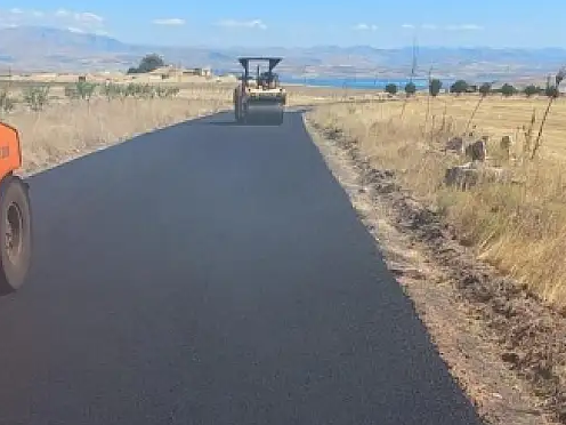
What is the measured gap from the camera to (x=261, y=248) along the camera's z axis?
10.5 meters

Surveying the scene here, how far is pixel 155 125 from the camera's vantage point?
37.3 metres

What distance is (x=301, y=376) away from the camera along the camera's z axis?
19.7 ft

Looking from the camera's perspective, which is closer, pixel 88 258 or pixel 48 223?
pixel 88 258

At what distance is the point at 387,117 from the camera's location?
36197mm

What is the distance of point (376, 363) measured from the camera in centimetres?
635

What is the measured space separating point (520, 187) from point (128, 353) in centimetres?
800

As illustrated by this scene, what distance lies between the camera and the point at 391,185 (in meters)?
16.9

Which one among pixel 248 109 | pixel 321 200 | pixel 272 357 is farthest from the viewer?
pixel 248 109

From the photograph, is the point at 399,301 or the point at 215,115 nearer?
the point at 399,301

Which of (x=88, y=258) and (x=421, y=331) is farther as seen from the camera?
(x=88, y=258)

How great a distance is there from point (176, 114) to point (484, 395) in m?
40.1

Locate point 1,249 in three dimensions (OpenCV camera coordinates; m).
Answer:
(-2.31, 0.30, 7.62)

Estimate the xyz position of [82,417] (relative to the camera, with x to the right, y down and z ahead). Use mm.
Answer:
(-1082, 1112, 5040)

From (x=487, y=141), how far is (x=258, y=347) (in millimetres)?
17461

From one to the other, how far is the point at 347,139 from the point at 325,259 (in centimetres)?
1990

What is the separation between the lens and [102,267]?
905cm

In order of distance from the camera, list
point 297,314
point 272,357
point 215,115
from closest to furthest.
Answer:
point 272,357 < point 297,314 < point 215,115

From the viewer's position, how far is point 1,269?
25.2ft

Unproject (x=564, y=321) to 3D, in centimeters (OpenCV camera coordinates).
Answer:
(213, 84, 752)

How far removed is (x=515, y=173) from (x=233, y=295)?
26.2 feet

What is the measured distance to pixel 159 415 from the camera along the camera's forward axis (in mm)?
5146

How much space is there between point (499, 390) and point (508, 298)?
2.40 meters
